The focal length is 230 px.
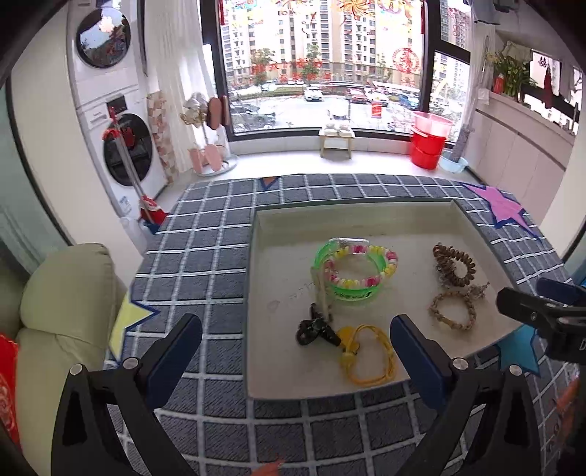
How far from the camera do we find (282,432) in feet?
0.430

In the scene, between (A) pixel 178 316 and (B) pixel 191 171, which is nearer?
(A) pixel 178 316

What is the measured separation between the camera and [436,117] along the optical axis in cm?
140.8

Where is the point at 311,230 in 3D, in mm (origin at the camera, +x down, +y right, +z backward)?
(-25, 20, -279)

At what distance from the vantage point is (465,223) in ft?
0.834

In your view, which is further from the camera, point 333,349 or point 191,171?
point 191,171

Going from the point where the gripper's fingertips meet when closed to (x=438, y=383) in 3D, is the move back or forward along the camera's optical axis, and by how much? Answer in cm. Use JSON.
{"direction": "back", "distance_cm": 7.5}

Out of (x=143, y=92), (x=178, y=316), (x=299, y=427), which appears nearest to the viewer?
(x=299, y=427)

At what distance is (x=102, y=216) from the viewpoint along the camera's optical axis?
675mm

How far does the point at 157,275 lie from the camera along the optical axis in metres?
0.243

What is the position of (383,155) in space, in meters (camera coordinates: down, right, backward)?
(-0.842, 0.783, -1.772)

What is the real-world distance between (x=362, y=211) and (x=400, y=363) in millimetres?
187

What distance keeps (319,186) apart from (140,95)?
5.360ft

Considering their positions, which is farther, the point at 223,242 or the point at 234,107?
the point at 234,107

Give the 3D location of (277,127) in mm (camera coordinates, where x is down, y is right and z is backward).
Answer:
(-1091, -160, -1795)

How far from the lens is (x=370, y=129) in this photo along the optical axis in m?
1.751

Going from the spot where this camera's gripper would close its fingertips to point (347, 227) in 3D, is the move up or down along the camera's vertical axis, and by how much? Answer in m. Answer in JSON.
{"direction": "up", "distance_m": 0.064}

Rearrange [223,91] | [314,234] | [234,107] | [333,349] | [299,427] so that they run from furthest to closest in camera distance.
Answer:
[234,107]
[223,91]
[314,234]
[333,349]
[299,427]

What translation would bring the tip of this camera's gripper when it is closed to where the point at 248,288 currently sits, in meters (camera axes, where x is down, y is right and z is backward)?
(-0.002, -0.041, -0.061)

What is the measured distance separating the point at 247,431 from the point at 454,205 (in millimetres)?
373

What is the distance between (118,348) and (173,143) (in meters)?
1.806

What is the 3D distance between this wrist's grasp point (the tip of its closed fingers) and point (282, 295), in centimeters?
9.0

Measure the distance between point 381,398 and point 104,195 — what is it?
1.097m

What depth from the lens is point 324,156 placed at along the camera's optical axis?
1751 millimetres

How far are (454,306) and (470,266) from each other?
0.050 meters

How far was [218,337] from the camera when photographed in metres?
0.191

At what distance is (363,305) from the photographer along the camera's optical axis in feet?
0.669
